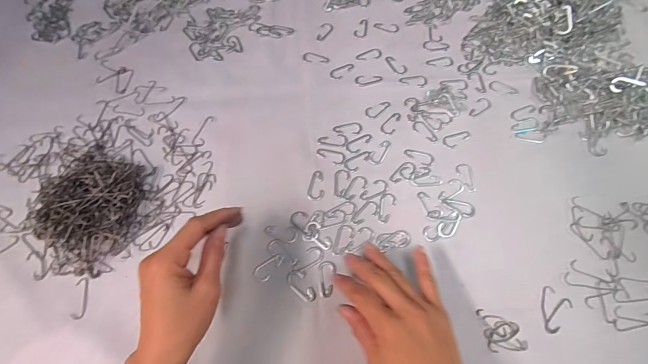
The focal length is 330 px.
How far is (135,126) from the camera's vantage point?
0.426 m

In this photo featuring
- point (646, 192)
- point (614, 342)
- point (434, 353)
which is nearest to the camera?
point (434, 353)

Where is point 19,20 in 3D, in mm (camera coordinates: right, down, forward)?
(-455, -242, 494)

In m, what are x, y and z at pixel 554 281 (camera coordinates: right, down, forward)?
(0.240, 0.104, 0.343)

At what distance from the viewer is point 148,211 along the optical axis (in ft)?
1.246

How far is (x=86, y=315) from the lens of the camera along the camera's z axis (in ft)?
1.115

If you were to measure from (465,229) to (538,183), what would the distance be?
10.8cm

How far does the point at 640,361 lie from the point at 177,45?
64.8 cm

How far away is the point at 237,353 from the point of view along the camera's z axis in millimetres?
322

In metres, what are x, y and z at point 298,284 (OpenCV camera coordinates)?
(-0.027, 0.108, 0.347)

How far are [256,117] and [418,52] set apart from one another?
0.245 metres

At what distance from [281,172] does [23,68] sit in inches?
15.86

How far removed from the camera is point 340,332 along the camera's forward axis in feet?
1.087

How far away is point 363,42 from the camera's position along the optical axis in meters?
0.474

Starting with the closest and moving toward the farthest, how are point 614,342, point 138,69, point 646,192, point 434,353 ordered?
point 434,353 < point 614,342 < point 646,192 < point 138,69

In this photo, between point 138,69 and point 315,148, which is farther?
point 138,69

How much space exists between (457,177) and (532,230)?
0.097 metres

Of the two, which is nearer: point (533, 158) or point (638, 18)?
point (533, 158)

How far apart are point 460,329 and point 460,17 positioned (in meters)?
0.426

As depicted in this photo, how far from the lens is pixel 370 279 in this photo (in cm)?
30.3

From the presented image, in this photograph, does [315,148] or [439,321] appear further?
[315,148]

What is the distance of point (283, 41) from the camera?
47.5 centimetres

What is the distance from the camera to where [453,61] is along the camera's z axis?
0.457m
